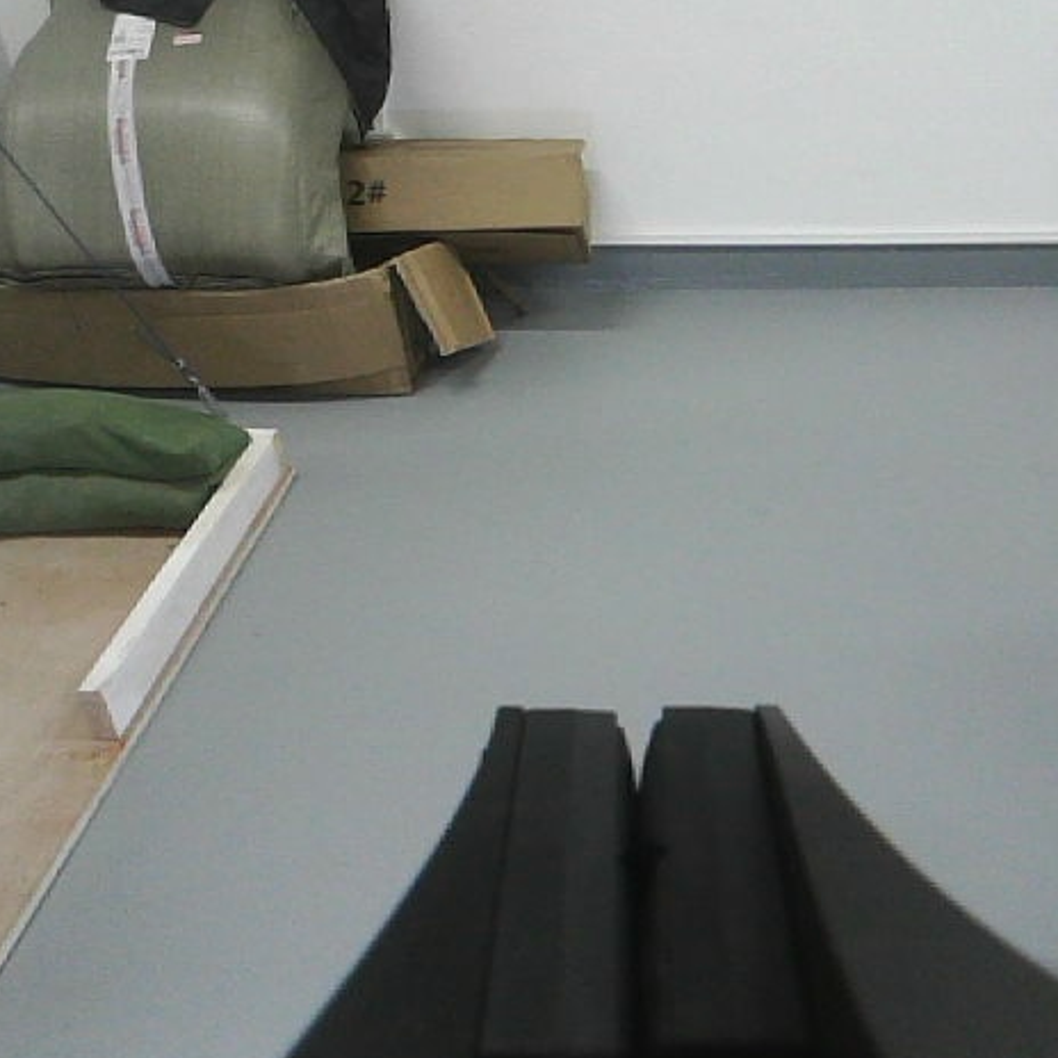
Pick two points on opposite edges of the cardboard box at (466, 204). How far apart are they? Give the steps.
True span ≈ 24.7 cm
Endpoints: (466, 140), (466, 261)
Apparent span = 261 - 140 = 121 px
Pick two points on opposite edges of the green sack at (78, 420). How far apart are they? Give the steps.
True span ≈ 12.9 cm
Endpoints: (77, 470), (80, 390)
Apparent span = √((80 - 77)² + (470 - 390)²) = 80 px
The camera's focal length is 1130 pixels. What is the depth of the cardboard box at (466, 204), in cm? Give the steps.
Depth = focal length × true span / apparent span = 1130 × 24.7 / 121 = 230.7 cm
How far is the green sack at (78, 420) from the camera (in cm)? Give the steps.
Depth = focal length × true span / apparent span = 1130 × 12.9 / 80 = 182.2 cm
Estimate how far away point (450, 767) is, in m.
1.36
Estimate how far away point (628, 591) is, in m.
1.66
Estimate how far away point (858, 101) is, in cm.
242.2
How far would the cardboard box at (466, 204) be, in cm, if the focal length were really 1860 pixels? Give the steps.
Depth = focal length × true span / apparent span = 1860 × 24.7 / 121 = 379.7 cm
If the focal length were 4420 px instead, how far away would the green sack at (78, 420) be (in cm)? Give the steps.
Depth = focal length × true span / apparent span = 4420 × 12.9 / 80 = 712.7 cm
